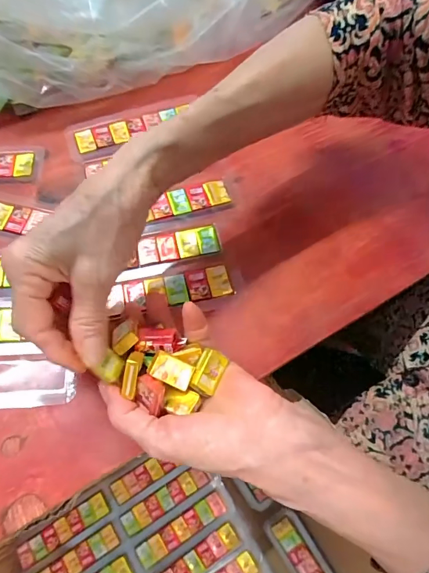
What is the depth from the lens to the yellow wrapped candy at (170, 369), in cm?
24.3
